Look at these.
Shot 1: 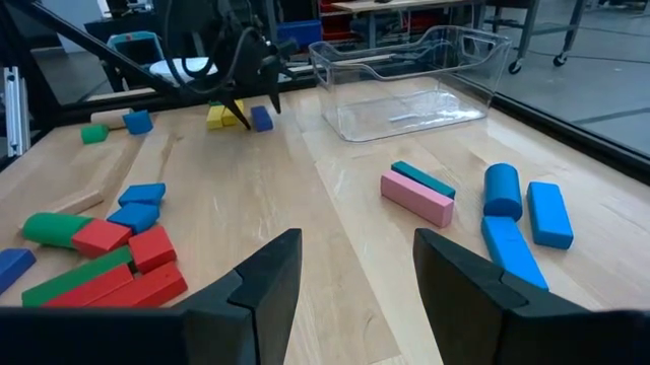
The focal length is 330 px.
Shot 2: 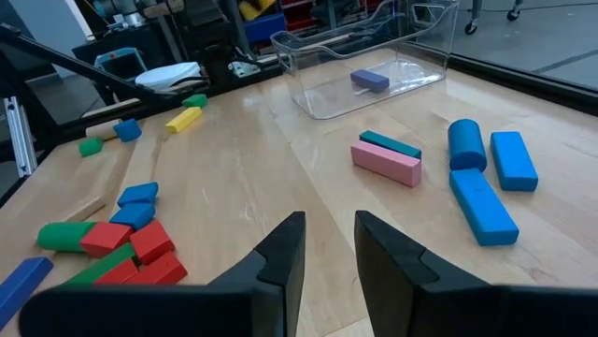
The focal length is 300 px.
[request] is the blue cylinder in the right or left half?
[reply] right
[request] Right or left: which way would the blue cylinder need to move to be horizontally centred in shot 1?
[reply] left
